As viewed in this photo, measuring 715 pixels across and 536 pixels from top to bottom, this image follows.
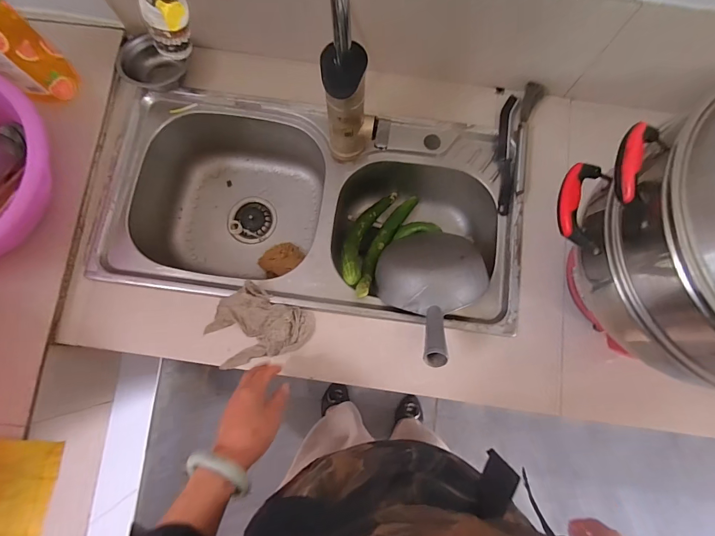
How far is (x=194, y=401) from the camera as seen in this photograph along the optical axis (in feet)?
3.96

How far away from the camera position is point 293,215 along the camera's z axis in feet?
2.65

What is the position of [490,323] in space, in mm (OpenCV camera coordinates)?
(225, 94, 621)

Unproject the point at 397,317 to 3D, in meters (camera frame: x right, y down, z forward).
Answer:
(0.068, 0.083, 0.615)

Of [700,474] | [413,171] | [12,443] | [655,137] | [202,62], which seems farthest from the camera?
[700,474]

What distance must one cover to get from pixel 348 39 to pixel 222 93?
1.126 feet

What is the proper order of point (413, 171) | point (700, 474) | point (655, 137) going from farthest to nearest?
point (700, 474) → point (413, 171) → point (655, 137)

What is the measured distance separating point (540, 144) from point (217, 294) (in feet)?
2.13

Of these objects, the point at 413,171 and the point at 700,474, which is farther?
the point at 700,474

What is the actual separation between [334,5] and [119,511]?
104.7 centimetres

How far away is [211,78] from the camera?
0.66 meters

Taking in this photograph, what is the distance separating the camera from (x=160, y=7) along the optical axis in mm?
341

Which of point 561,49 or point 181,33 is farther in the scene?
point 561,49

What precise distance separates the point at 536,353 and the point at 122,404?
83.9 centimetres

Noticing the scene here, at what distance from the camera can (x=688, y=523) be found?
1117 millimetres

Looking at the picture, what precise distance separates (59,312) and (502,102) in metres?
0.84

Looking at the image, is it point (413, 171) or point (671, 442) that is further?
point (671, 442)

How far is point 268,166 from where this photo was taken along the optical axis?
82.4cm

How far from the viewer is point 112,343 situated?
592 millimetres

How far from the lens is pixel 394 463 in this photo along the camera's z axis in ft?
1.24

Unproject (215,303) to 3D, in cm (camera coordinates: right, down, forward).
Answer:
(-23.6, 5.9, 61.0)

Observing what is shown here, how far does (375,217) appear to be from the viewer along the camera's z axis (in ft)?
2.51

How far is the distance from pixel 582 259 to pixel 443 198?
15.27 inches
